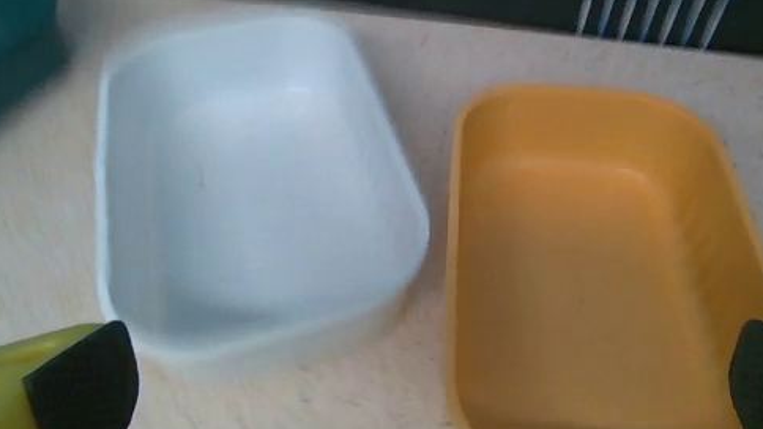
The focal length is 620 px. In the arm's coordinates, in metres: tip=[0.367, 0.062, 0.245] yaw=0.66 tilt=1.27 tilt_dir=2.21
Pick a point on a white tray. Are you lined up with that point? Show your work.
White tray: at (260, 205)
Spot straight below the gripper: below the image
Error right in the image ≈ -0.096 m
Error up in the image ≈ 0.210 m
Image right, in the arm's axes = (cos(yaw), sin(yaw)) = (cos(0.66), sin(0.66)) = (0.790, 0.613)
Image up, in the arm's axes = (-sin(yaw), cos(yaw)) = (-0.613, 0.790)
Move = error right × image right + error up × image up = -0.096 × (0.790, 0.613) + 0.210 × (-0.613, 0.790) = (-0.205, 0.107) m
Goal = tip + move = (0.367, 0.062) + (-0.205, 0.107) = (0.162, 0.169) m
Distance to move = √((-0.205)² + 0.107²) = 0.231 m
Lined up (within 0.02 m)? 0.231 ≥ 0.02, so no
